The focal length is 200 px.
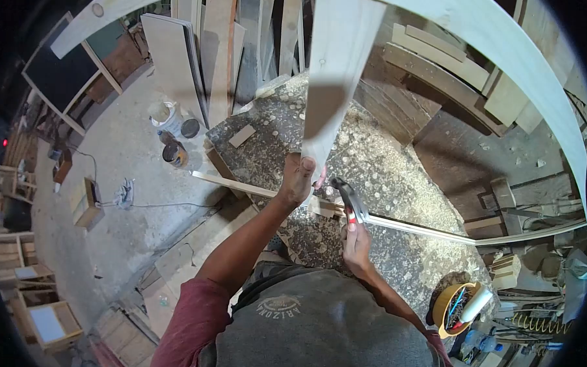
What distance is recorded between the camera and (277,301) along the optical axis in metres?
0.219

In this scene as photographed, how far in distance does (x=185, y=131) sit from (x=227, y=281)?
3.943 feet

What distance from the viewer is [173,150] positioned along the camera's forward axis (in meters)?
1.083

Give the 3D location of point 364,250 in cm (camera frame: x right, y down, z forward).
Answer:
(14.7, 13.9, 38.6)

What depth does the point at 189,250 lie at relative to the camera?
50.03 inches

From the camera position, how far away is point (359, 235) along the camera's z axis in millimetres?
385

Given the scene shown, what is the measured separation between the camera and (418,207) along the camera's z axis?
64.5 cm

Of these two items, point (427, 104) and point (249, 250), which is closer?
point (249, 250)

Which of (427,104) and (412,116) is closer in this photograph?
(427,104)

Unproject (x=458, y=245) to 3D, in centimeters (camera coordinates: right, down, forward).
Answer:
(67.3, 24.7, 59.3)

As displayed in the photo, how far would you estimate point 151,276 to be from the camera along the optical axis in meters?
1.183

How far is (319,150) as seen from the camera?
0.793 ft

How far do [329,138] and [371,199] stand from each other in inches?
20.14

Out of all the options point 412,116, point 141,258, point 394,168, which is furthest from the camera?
point 141,258

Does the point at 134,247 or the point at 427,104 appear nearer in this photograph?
the point at 427,104

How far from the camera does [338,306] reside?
236mm

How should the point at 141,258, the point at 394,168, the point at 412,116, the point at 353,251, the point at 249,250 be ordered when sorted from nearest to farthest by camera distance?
the point at 249,250 < the point at 353,251 < the point at 394,168 < the point at 412,116 < the point at 141,258

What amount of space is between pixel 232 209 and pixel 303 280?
1098mm

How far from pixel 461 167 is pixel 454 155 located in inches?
2.98

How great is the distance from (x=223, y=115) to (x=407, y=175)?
878mm

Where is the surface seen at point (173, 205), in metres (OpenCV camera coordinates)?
(-0.750, 0.134, 1.099)

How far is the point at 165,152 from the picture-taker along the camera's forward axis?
3.430 ft

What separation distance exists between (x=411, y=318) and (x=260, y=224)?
15.12 inches
